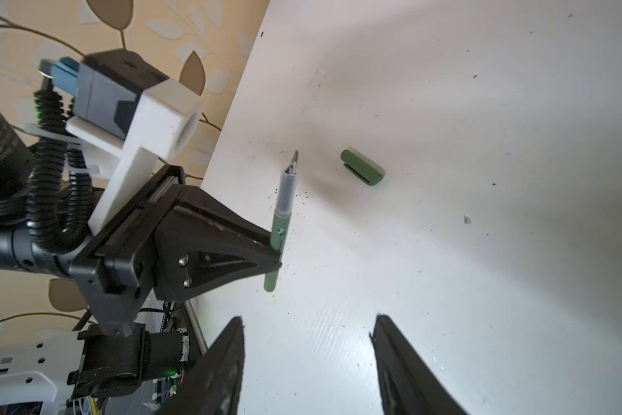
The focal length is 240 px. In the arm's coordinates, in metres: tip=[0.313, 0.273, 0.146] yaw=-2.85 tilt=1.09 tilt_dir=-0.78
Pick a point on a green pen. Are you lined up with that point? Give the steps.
Green pen: at (287, 182)
Where the gripper would land if lowered straight down: (429, 319)
Error right in the image: about -0.026 m
Error up in the image: about 0.073 m
Image right, in the arm's axes = (cos(yaw), sin(yaw)) = (cos(-2.85), sin(-2.85)) = (-0.958, -0.287)
Image up, in the arm's axes = (-sin(yaw), cos(yaw)) = (0.287, -0.958)
Move = error right * image right + error up * image up = -0.026 * (-0.958, -0.287) + 0.073 * (0.287, -0.958) = (0.046, -0.062) m
Goal = tip + move = (0.313, 0.273) + (0.046, -0.062) = (0.359, 0.211) m
Distance to move = sqrt(0.046^2 + (-0.062)^2) = 0.077 m
Lined up (within 0.02 m)? 0.077 >= 0.02, so no
